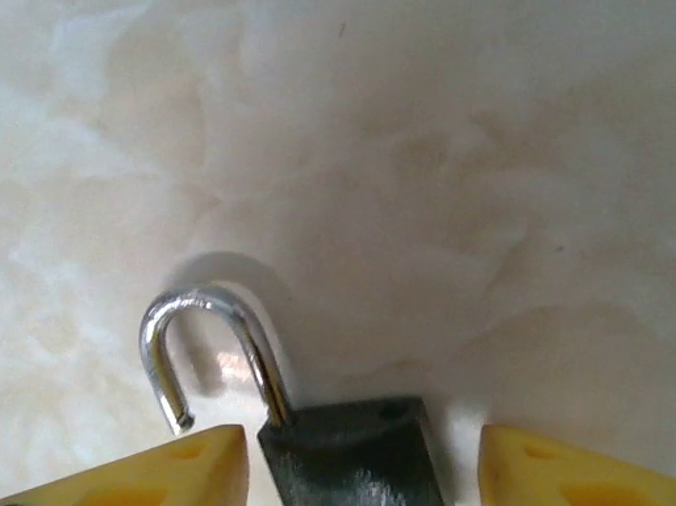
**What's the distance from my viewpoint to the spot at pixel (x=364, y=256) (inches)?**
Somewhere near 3.6 in.

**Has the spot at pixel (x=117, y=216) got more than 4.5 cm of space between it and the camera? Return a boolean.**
True

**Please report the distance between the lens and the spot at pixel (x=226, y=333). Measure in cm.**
10.4 cm from the camera.

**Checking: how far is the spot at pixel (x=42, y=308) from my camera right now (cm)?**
11.6 cm from the camera.

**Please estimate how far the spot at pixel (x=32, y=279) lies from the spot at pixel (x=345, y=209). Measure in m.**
My estimate is 0.073 m.

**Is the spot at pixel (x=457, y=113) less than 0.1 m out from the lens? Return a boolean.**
True

